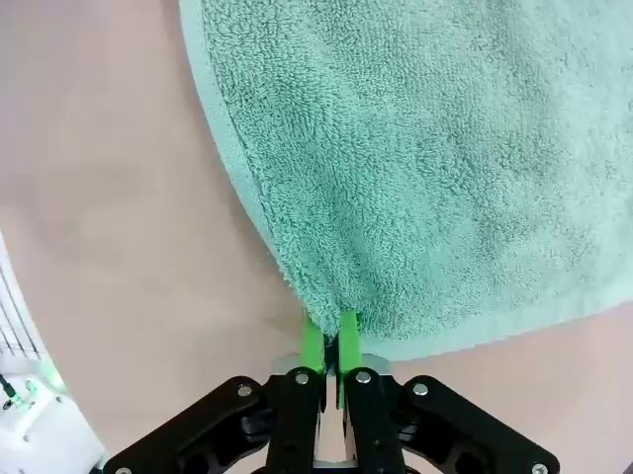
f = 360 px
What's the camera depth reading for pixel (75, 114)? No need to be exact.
117 millimetres

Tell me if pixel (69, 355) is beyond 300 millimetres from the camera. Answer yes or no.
no

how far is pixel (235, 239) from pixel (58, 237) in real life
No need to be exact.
89 millimetres

